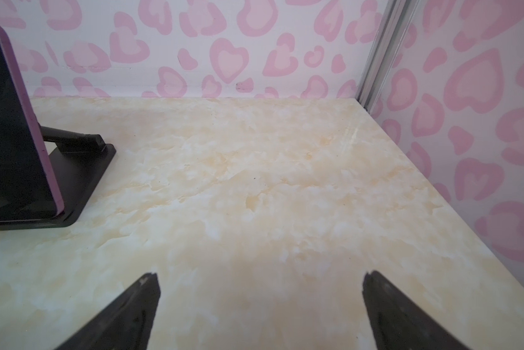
Prompt: If the purple-edged phone gets towed away from the middle of the image, which side goes first, left or right?
Response: left

Prompt: If the camera pans steadily, which direction, right or left, keeps the stand at column 80, row 157 in view the longest?
Response: left

Prompt: Taking min over x of the image's centre point and the purple-edged phone, which would be picked, the centre or the object?
Response: the object

